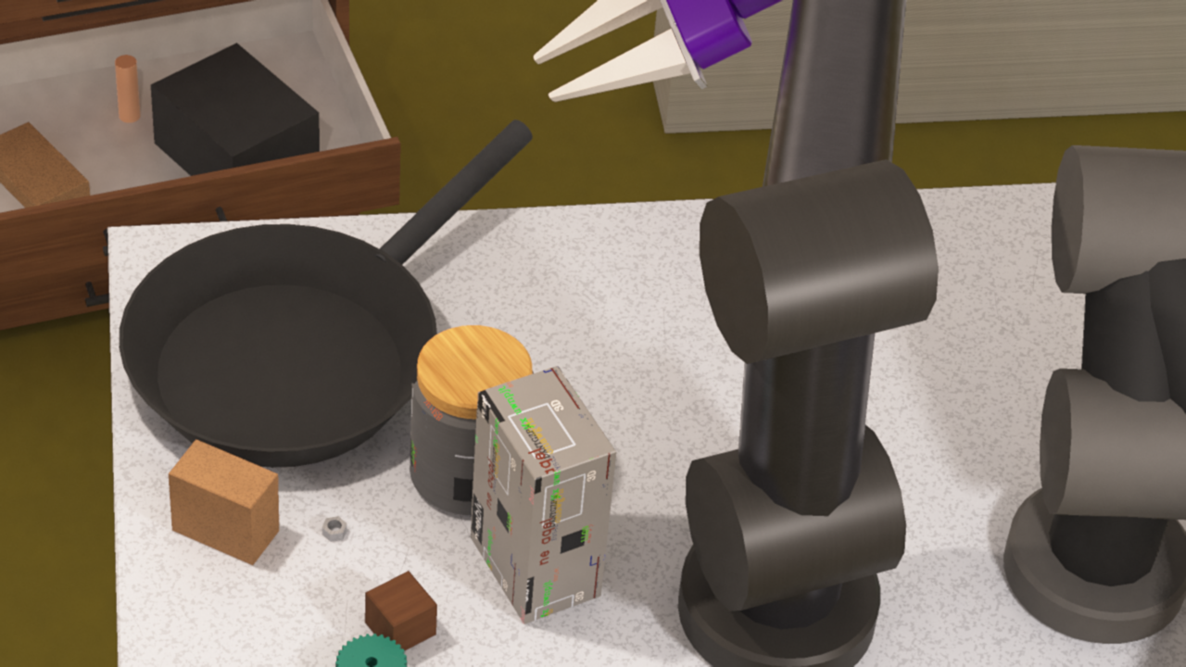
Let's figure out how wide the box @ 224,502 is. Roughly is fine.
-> 0.1 m
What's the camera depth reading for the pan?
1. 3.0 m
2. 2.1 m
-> 2
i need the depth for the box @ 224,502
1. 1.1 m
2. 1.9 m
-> 2
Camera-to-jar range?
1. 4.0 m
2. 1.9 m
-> 2
